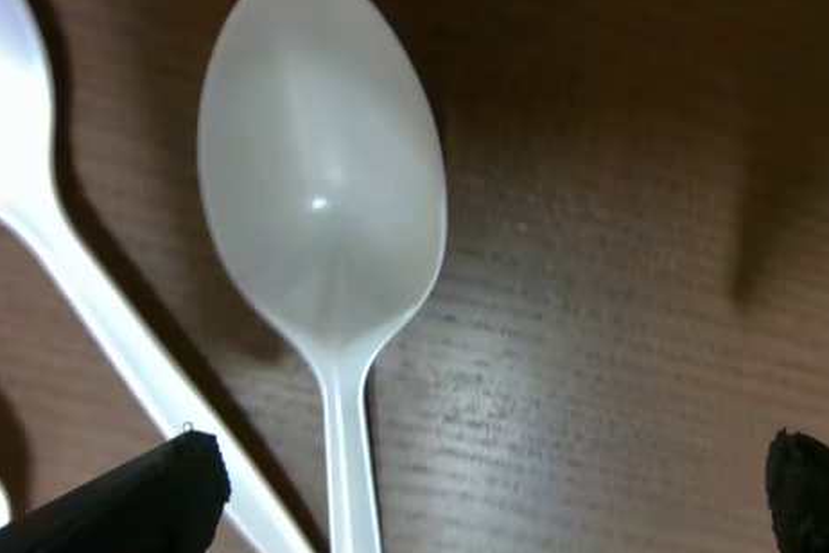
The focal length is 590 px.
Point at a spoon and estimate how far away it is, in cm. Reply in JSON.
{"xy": [318, 144], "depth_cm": 9.7}
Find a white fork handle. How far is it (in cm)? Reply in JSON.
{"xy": [174, 404], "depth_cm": 11.5}
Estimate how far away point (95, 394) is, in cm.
11.5
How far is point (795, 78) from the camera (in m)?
0.10
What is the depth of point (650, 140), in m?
0.10
